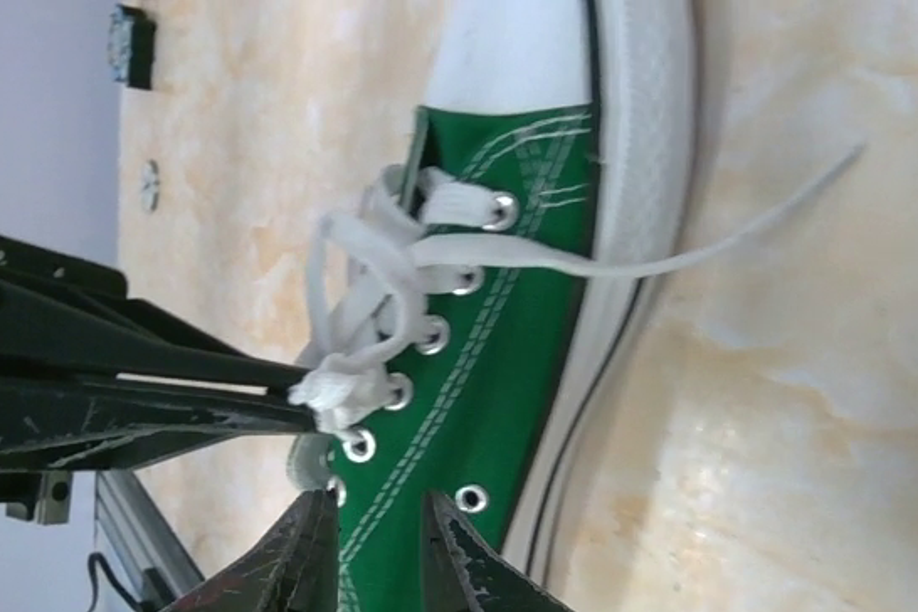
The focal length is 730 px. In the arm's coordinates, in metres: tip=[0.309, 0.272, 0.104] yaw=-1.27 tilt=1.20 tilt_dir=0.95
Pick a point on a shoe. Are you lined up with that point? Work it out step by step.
Shoe: at (505, 241)
Where the gripper would land, going straight down: (651, 477)
Gap right in the image ≈ -0.004 m
Gap up in the image ≈ 0.059 m
Image right, in the arm's axes = (cos(yaw), sin(yaw)) = (cos(-1.27), sin(-1.27)) = (0.296, -0.955)
Image up, in the arm's axes = (-sin(yaw), cos(yaw)) = (0.955, 0.296)
Move = gap right * image right + gap up * image up = -0.004 * (0.296, -0.955) + 0.059 * (0.955, 0.296) = (0.055, 0.021) m
Target = tip + move = (0.309, 0.272) + (0.055, 0.021) = (0.364, 0.293) m
Length of the move = sqrt(0.055^2 + 0.021^2) = 0.059 m
Lined up (within 0.02 m)? 0.059 >= 0.02, so no
